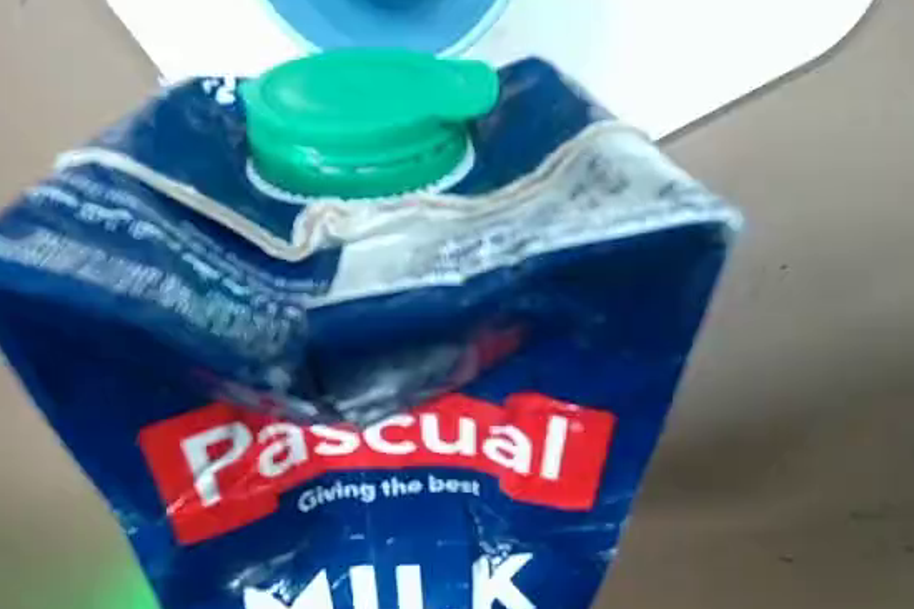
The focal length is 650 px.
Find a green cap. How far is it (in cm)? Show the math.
Pixel: (365, 122)
Edge pixels: (245, 123), (471, 123)
Size in pixels = 471 − 245 = 226 px
Real size ≈ 3.0 cm
Depth = focal length × real size ÷ size in pixels = 650 × 3.0 ÷ 226 = 8.6 cm
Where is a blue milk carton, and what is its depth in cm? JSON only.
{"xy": [397, 450], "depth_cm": 7.6}
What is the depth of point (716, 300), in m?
0.327
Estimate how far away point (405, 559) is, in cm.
8.2
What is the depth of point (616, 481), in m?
0.081
